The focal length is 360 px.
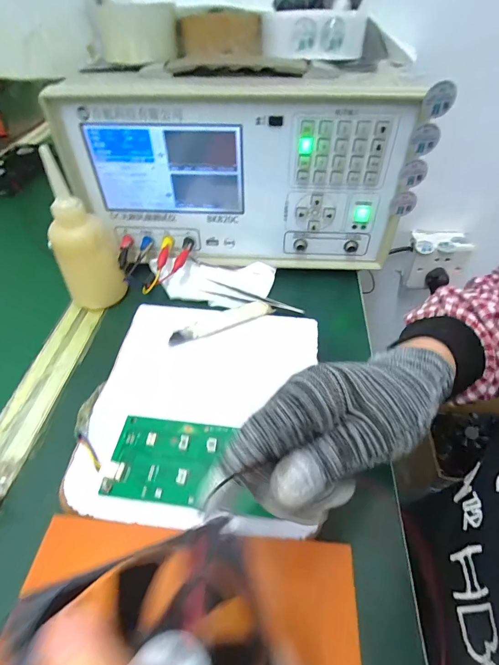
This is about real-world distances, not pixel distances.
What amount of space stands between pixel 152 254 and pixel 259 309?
0.167 m

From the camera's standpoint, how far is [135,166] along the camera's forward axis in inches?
14.72

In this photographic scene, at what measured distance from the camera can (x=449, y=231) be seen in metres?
0.606

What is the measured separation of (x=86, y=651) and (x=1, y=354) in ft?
1.745

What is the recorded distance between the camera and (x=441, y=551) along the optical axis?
0.215 metres

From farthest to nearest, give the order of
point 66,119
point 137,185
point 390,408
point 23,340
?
point 23,340
point 137,185
point 66,119
point 390,408

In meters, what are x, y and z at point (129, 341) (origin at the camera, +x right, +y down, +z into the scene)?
(-0.119, 0.009, 0.355)

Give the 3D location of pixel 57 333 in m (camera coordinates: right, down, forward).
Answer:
(-0.205, 0.001, 0.383)

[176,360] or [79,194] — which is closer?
[176,360]

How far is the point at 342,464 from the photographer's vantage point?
0.579 ft

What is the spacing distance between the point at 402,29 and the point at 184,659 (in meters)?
0.604

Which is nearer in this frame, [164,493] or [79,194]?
[164,493]

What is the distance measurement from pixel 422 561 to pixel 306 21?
0.454 metres

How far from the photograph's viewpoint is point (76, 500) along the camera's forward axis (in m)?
0.256

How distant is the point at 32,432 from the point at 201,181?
291mm

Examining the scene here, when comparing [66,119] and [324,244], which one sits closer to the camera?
[66,119]

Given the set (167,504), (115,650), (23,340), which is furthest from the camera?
(23,340)

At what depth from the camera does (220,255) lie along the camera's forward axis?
0.442m

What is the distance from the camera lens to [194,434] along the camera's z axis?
0.288 m

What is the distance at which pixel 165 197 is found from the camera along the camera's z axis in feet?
1.301

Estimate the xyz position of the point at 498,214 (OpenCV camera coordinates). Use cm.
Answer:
(39.5, -18.8, 56.7)

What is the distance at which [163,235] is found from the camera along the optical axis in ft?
1.402

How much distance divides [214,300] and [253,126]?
180 millimetres
